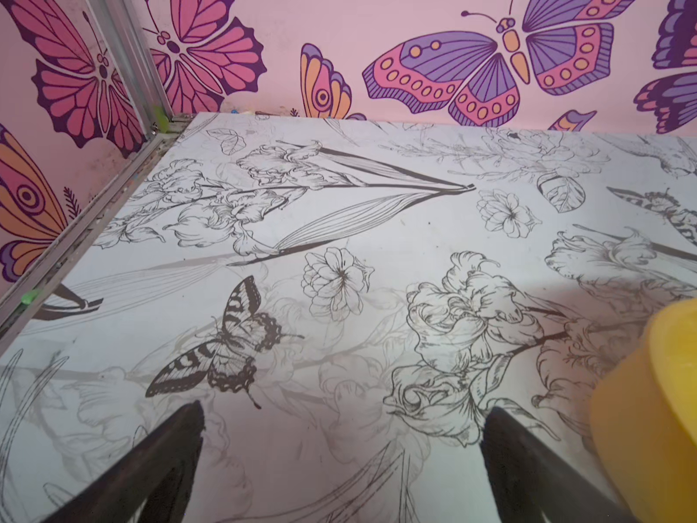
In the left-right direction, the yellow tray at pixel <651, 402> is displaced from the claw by 4.9 inches right.
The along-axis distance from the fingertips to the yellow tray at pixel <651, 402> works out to 0.8 inches.
